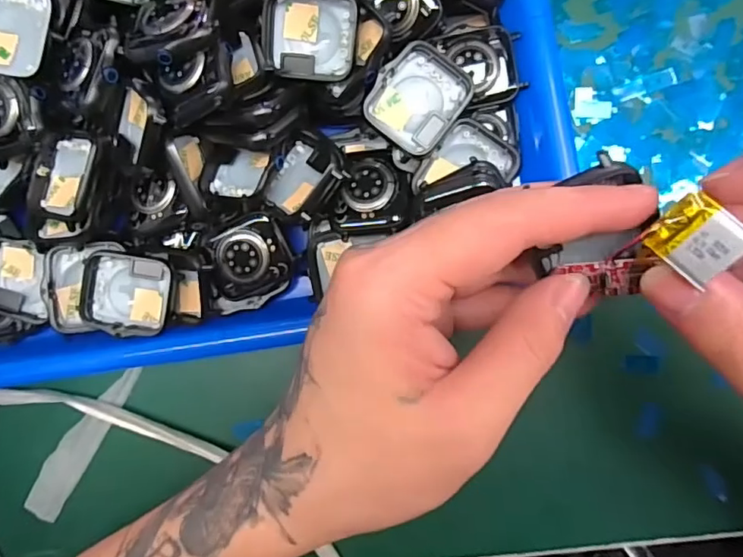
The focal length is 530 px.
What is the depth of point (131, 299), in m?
0.250
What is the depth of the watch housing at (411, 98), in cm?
23.6
